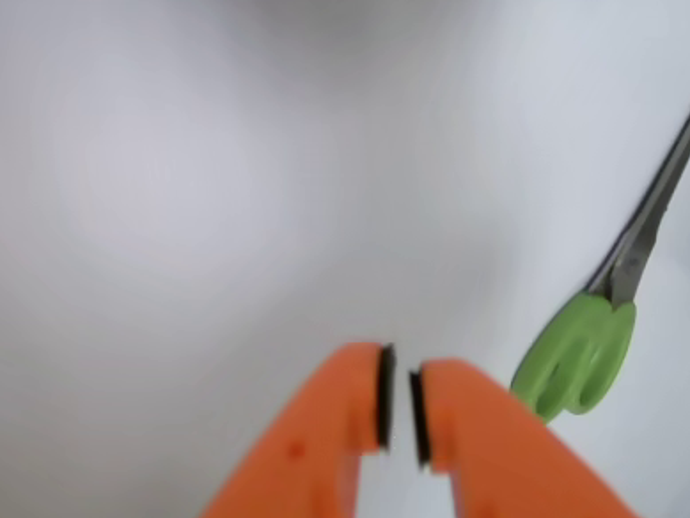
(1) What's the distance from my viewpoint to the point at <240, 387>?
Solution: 10.9 centimeters
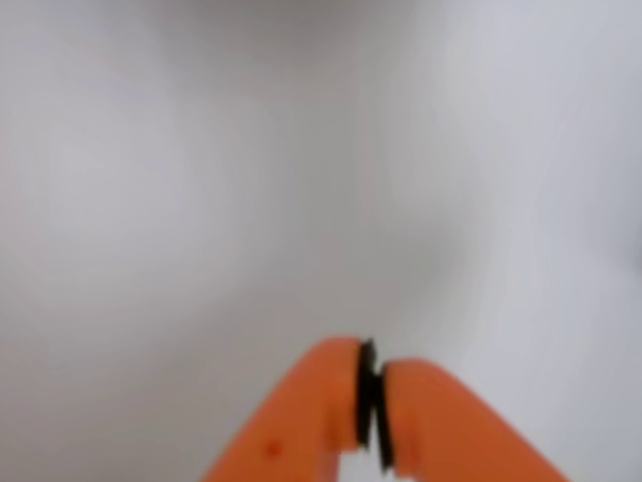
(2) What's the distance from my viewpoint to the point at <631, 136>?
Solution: 16.9 centimeters
